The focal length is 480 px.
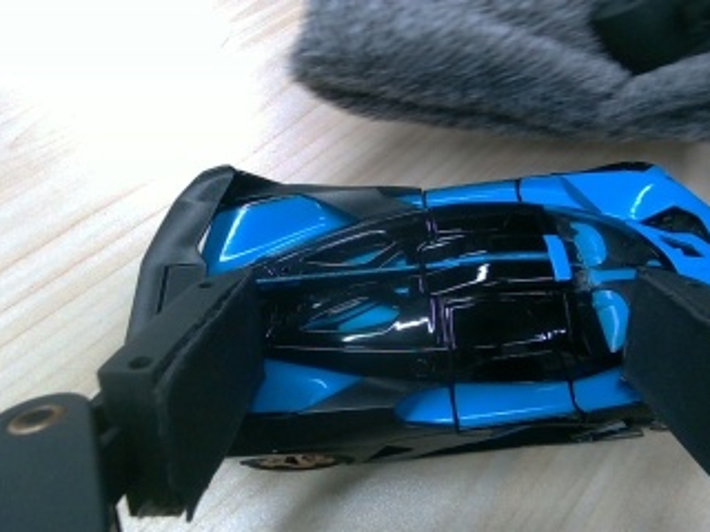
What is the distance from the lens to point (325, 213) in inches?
4.64

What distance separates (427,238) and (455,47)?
0.052m

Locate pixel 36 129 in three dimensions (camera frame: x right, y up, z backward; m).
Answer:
(-0.117, 0.050, -0.188)

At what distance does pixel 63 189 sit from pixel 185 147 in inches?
1.65

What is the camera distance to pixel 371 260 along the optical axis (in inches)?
3.80

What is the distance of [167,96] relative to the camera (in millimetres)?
193

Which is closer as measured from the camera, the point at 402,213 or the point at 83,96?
the point at 402,213

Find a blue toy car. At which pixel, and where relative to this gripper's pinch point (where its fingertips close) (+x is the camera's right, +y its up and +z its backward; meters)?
(449, 333), offset (-0.002, -0.005, 0.024)

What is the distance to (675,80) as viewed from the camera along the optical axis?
0.374 ft

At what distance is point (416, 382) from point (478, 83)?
8.0 centimetres

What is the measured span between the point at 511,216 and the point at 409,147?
0.078m

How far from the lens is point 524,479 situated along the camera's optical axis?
11.0cm

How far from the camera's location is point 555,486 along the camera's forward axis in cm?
10.8

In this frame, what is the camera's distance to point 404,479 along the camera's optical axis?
0.369ft

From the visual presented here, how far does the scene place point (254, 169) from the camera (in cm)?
16.9

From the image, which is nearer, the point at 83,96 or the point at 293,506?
the point at 293,506

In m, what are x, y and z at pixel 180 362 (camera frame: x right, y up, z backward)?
(-0.023, -0.013, -0.065)
